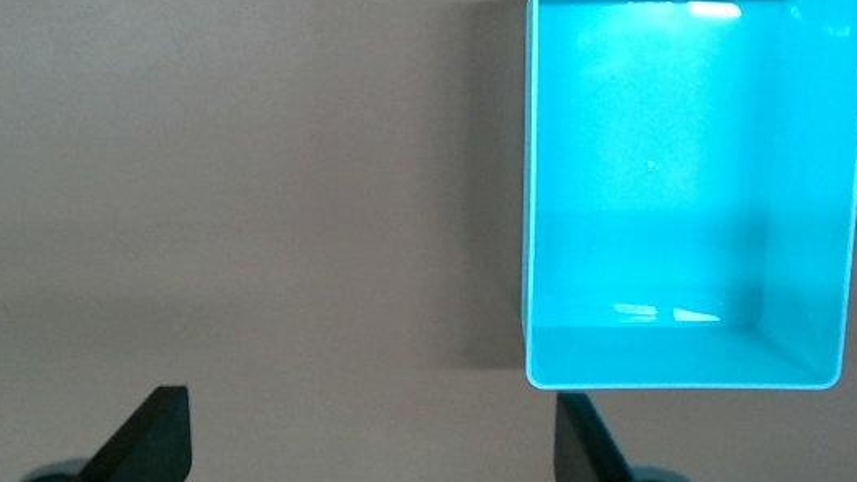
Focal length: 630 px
| the turquoise bin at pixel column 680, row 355 lateral offset relative to the gripper | 9.3 in right |
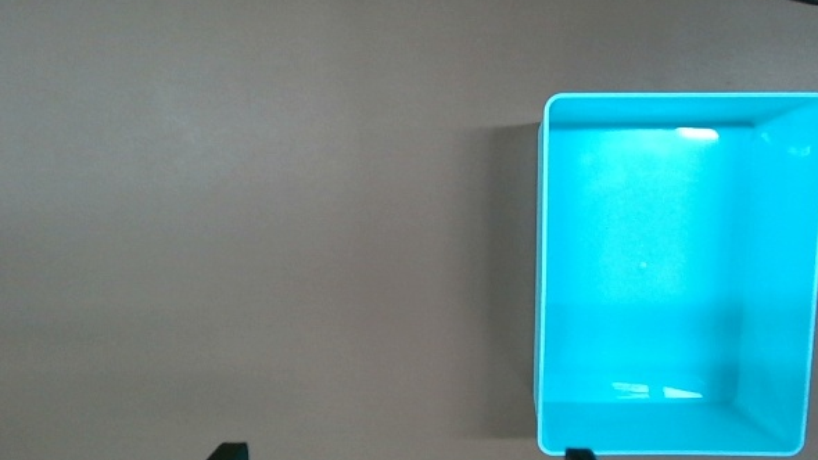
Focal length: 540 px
| the turquoise bin at pixel column 686, row 99 lateral offset relative to the gripper | 8.3 in right |
